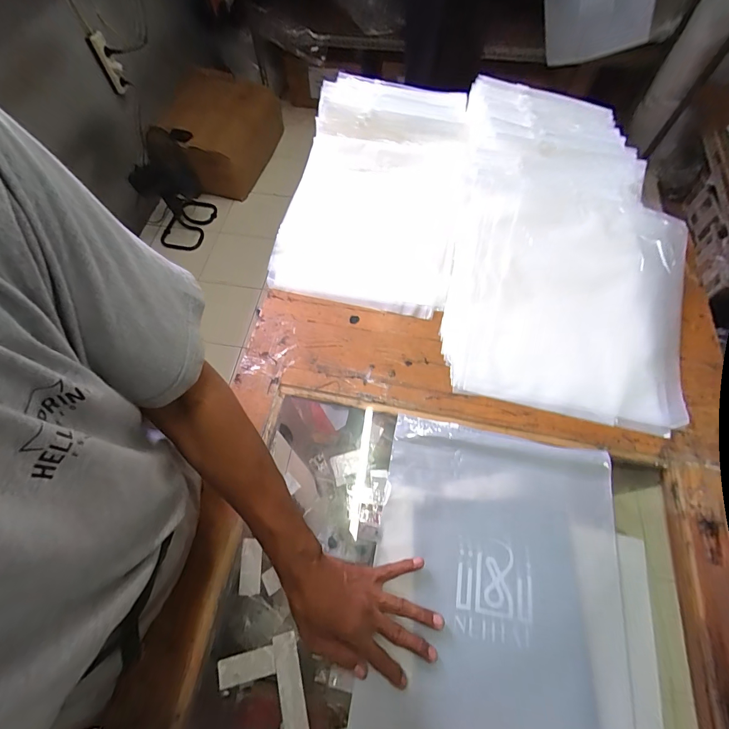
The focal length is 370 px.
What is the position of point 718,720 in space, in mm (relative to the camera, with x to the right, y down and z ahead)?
(389, 391, 407)

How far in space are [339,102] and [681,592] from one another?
3.256 feet

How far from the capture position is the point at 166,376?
309 mm

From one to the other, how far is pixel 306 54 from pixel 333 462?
2.705 meters

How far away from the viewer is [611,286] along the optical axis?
62.9 cm

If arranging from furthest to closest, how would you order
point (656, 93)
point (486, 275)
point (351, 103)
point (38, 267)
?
1. point (656, 93)
2. point (351, 103)
3. point (486, 275)
4. point (38, 267)

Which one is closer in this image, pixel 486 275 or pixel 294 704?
pixel 294 704

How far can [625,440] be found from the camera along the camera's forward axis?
1.786 ft

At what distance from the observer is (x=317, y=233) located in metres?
0.935

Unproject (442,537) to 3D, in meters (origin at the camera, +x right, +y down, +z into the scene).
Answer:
(0.101, 0.224, 0.480)

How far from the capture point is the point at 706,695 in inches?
16.37

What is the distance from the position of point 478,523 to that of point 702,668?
0.932 ft

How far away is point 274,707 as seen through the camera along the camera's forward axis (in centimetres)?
67.0

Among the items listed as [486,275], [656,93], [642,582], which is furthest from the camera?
[656,93]

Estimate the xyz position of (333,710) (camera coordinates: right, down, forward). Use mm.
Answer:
(-34, 381, 408)

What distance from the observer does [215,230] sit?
1923mm

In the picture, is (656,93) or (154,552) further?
(656,93)

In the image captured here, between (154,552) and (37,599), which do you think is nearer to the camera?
(37,599)

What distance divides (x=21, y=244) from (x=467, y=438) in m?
0.500

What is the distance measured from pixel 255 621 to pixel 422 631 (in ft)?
0.652

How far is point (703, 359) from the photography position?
614 mm

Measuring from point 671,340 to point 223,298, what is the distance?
5.143 ft

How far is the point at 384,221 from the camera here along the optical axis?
838 mm
